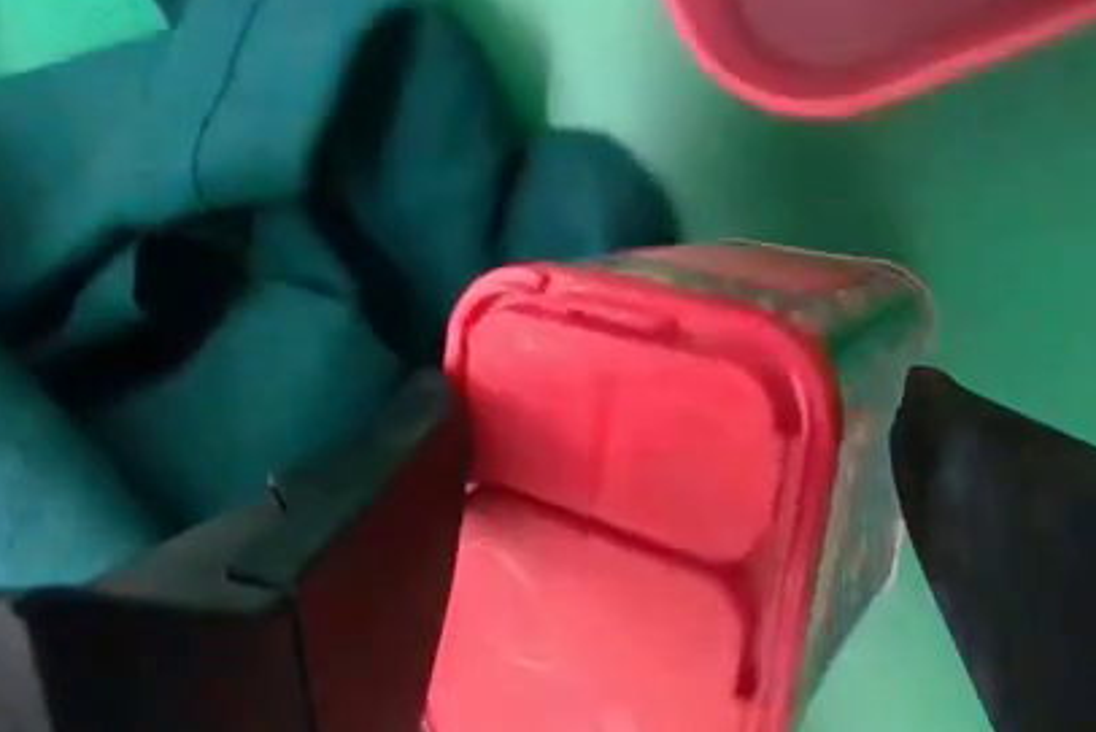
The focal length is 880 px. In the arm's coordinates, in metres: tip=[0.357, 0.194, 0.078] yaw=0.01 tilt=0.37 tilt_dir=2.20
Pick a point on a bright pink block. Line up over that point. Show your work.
Bright pink block: at (630, 487)
Going straight down, the gripper lands at: (676, 417)
Gap right in the image ≈ -0.002 m
Gap up in the image ≈ -0.003 m
Image right, in the arm's axes = (cos(yaw), sin(yaw)) = (cos(0.01), sin(0.01)) = (1.000, 0.010)
Image up, in the arm's axes = (-sin(yaw), cos(yaw)) = (-0.010, 1.000)
Move = gap right × image right + gap up × image up = -0.002 × (1.000, 0.010) + (-0.003) × (-0.010, 1.000) = (-0.002, -0.003) m
New position = tip + move = (0.357, 0.194) + (-0.002, -0.003) = (0.355, 0.191) m
Distance to move = √((-0.002)² + (-0.003)²) = 0.004 m
Lined up to begin with (within 0.02 m)? 0.004 < 0.02, so yes
